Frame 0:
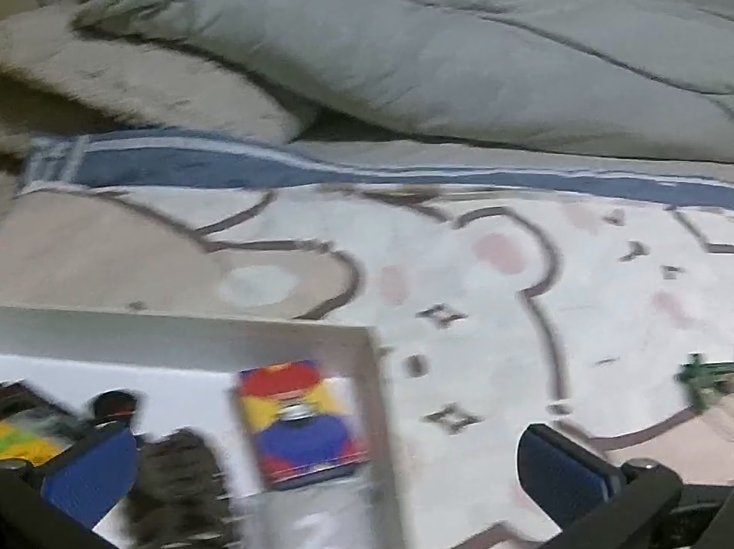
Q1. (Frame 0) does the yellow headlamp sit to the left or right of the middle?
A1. left

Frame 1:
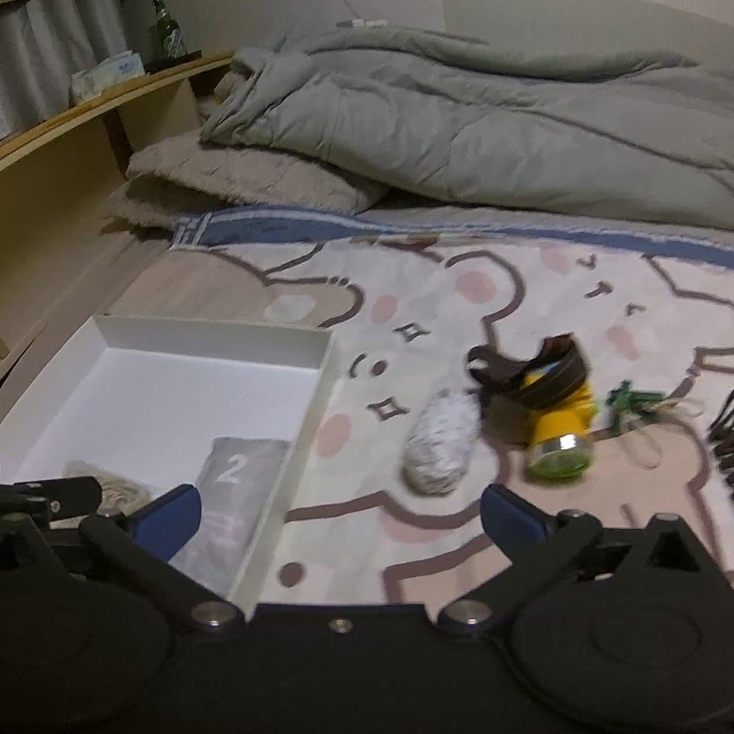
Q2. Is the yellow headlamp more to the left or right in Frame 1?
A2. right

